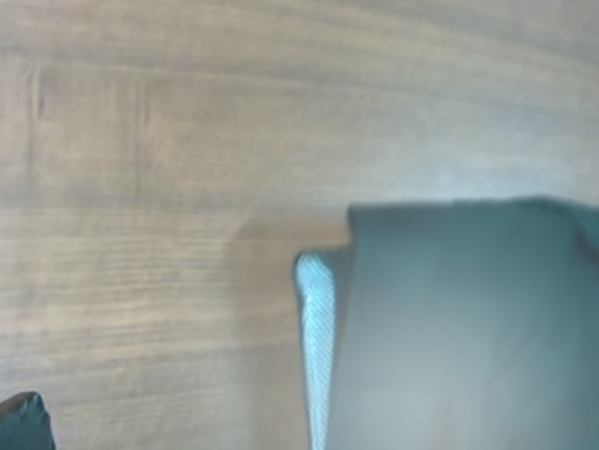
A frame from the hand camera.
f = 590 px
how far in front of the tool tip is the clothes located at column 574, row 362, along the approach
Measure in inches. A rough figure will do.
6

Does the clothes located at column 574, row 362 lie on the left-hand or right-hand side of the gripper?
right

